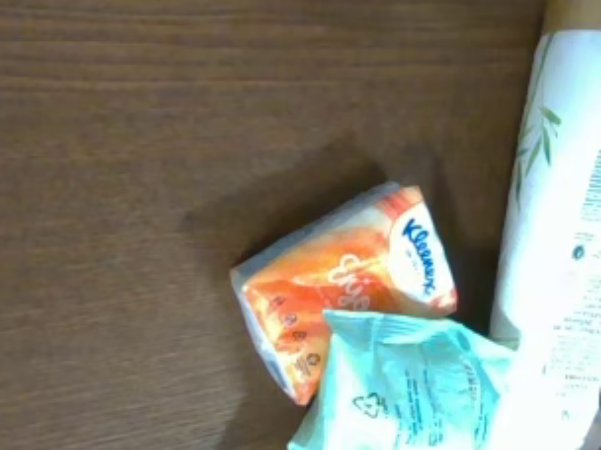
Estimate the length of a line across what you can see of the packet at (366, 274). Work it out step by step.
Real size: about 7.6 cm
Edge pixels: (255, 344), (435, 233)
Size in the image = sqrt((435 - 255)^2 + (344 - 233)^2) = 211 px
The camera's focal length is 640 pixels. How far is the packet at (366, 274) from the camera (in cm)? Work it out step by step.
Distance from the camera = focal length * real size / size in the image = 640 * 7.6 / 211 = 23.1 cm
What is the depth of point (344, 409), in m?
0.212
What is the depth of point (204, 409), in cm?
23.7
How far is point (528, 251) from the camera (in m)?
0.246
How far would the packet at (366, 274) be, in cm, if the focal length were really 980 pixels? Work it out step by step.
Distance from the camera = focal length * real size / size in the image = 980 * 7.6 / 211 = 35.3 cm
